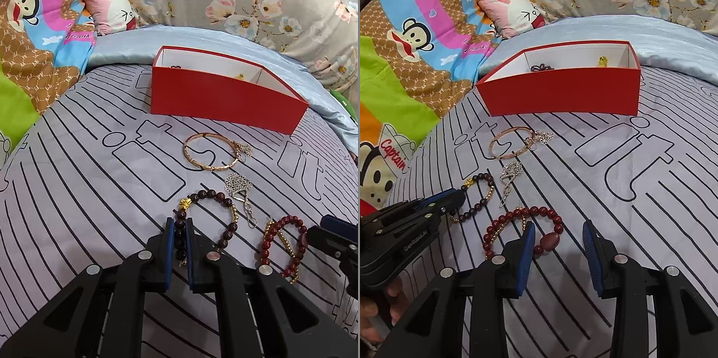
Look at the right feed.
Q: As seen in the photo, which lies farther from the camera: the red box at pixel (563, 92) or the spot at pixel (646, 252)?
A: red box at pixel (563, 92)
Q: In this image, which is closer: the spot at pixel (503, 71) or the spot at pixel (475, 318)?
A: spot at pixel (475, 318)
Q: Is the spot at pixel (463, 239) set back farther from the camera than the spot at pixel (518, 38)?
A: no
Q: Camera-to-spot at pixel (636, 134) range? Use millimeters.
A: 171
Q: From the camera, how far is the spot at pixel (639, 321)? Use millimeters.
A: 37
